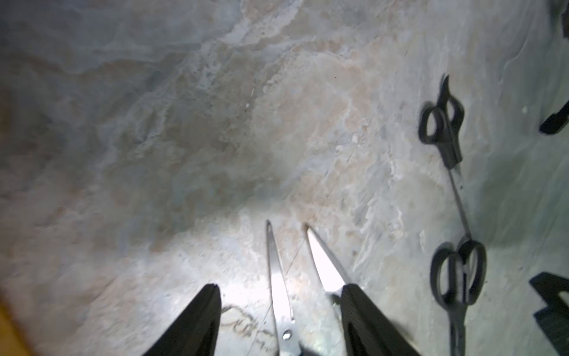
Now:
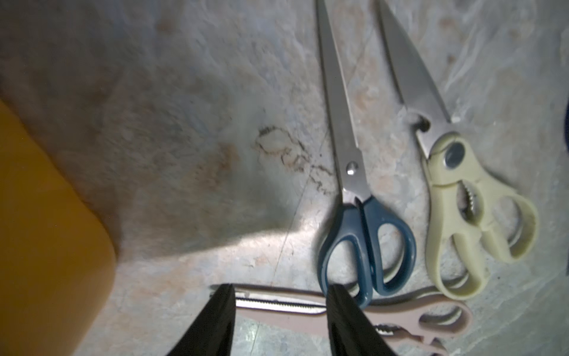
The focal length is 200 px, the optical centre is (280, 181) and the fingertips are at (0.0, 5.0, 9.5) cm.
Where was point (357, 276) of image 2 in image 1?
out of view
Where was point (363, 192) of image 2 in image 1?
[295, 351]
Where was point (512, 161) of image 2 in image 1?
[401, 311]
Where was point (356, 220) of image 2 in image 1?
out of view
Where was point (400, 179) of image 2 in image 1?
[324, 332]
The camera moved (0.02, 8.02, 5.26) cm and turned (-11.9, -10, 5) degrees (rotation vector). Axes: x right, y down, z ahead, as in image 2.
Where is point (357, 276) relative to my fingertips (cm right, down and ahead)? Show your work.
In image 1: out of view, so can't triangulate
Depth ≈ 13.4 cm
Right of the camera ≈ 5.2 cm
Down from the camera ≈ 5.9 cm
From the fingertips = (right, down, depth) - fingertips = (5.2, 5.9, 13.4) - (0.0, 5.0, 9.5) = (5.2, 0.9, 3.9) cm
If I closed now, would that point be between the fingertips? no
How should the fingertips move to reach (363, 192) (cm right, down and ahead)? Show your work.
In image 1: (295, 351)
Lens distortion: small, but non-square pixels can throw off triangulation
Depth ≈ 12.0 cm
Right of the camera = (x - centre x) * depth / focal length = (363 - 280) * 12.0 / 200 = 5.0 cm
Down from the camera = (y - centre y) * depth / focal length = (192 - 181) * 12.0 / 200 = 0.7 cm
From the fingertips = (right, down, depth) - fingertips = (5.0, 0.7, 12.0) - (0.0, 5.0, 9.5) = (5.0, -4.3, 2.5) cm
If I closed now, would that point be between the fingertips? no
